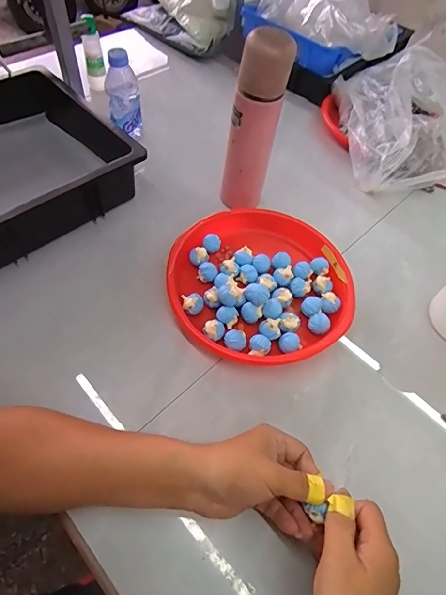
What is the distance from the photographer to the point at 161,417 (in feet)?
1.462

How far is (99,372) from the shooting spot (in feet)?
1.527

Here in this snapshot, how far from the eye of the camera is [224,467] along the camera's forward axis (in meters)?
0.345

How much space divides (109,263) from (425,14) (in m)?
2.082

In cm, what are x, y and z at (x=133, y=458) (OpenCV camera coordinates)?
(-8.1, 14.4, 34.8)

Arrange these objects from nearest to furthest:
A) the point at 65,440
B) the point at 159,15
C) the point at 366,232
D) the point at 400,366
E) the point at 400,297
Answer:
the point at 65,440, the point at 400,366, the point at 400,297, the point at 366,232, the point at 159,15

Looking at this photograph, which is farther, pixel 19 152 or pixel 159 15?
pixel 159 15

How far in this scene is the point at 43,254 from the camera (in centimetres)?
54.6

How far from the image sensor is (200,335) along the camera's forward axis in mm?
467

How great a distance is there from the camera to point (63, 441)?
0.347 metres

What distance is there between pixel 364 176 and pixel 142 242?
40.3 cm

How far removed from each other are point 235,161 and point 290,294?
0.213 metres

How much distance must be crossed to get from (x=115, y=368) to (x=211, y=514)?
0.651 feet

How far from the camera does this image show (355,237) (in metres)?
0.633

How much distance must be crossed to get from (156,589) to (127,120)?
65.9 centimetres

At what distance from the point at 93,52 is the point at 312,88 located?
461mm

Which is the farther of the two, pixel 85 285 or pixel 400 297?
pixel 400 297

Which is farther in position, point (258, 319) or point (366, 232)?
point (366, 232)

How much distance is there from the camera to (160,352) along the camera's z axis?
0.485 m

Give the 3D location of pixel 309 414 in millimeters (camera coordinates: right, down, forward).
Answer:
(102, 139, 464)

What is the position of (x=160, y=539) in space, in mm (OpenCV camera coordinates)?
(-61, 235, 383)

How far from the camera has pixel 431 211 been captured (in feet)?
2.228

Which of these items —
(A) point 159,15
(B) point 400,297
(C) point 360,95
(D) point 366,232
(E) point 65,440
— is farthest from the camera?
(A) point 159,15
